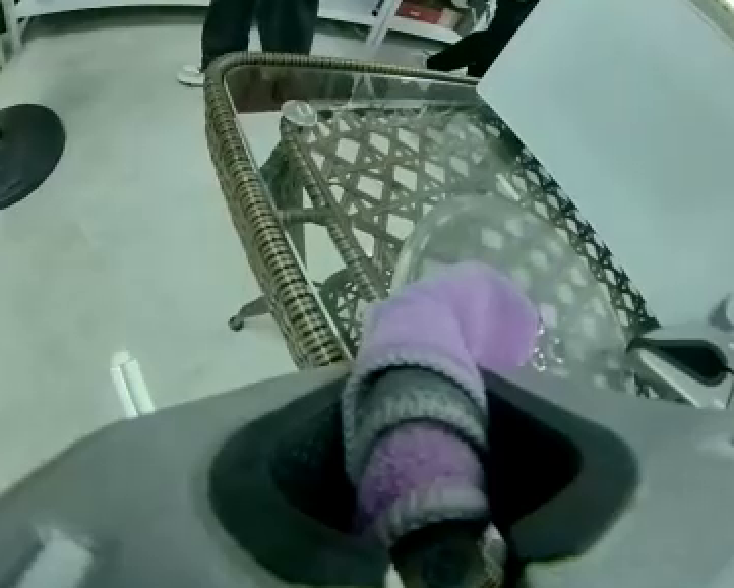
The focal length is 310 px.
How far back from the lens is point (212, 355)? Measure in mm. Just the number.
735
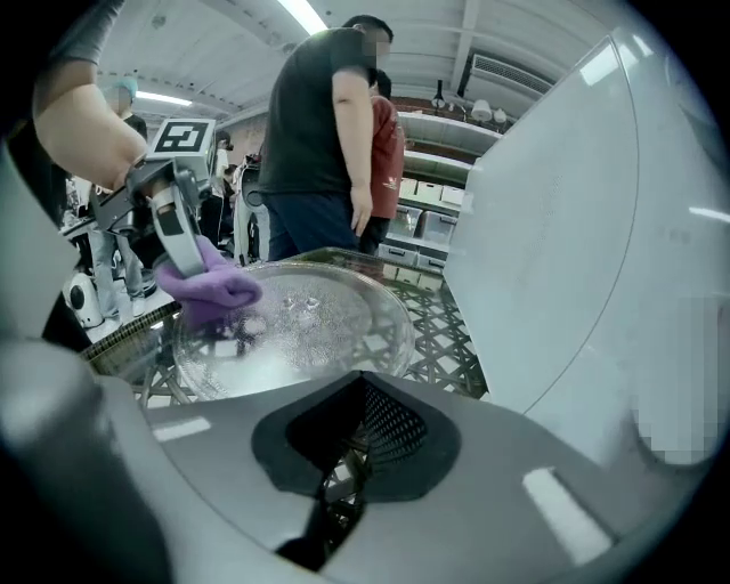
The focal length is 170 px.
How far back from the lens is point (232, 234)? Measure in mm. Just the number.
1993
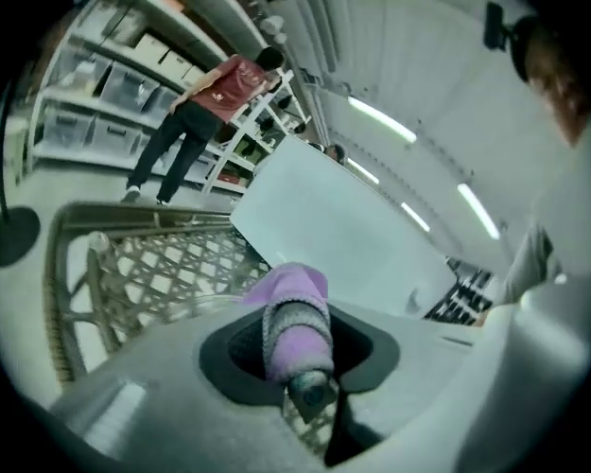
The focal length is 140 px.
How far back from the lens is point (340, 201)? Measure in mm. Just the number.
240
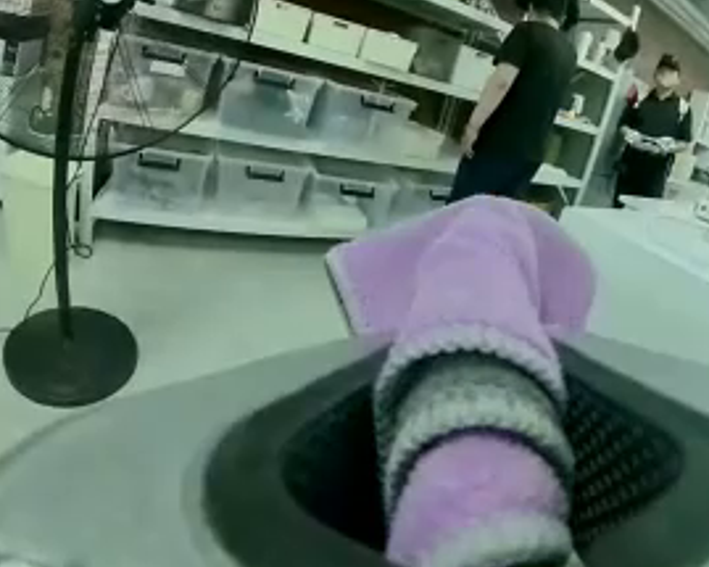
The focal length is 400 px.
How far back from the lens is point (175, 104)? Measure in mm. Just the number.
1532
